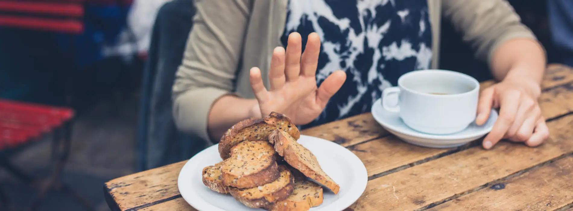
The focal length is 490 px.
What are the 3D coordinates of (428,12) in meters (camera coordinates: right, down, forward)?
(0.38, -0.25, 1.32)

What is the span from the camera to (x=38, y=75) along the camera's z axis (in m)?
3.06

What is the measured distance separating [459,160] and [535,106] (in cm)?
24

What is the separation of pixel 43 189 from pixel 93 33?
1411mm

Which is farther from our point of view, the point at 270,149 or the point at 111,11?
the point at 111,11

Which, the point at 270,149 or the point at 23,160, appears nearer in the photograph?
the point at 270,149

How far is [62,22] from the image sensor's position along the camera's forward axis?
2.18m

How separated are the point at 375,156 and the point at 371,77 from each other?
45 centimetres

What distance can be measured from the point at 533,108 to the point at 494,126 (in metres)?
0.12

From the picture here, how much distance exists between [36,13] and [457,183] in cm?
243

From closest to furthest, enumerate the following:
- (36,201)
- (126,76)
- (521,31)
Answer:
(521,31) → (36,201) → (126,76)

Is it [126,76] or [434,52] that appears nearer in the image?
[434,52]

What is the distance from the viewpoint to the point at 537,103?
1.10 metres

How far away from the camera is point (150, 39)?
158 cm

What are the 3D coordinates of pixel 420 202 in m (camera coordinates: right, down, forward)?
(0.20, 0.15, 0.75)

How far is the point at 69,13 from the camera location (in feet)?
6.97

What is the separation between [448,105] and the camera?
2.87 feet

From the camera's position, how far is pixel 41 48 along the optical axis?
9.92 feet

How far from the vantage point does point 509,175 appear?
83 cm

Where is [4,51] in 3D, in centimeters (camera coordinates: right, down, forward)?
(-163, -32, 284)

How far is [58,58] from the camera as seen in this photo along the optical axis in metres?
3.07

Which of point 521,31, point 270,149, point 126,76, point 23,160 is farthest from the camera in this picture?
point 126,76

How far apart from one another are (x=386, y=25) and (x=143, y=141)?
94 centimetres
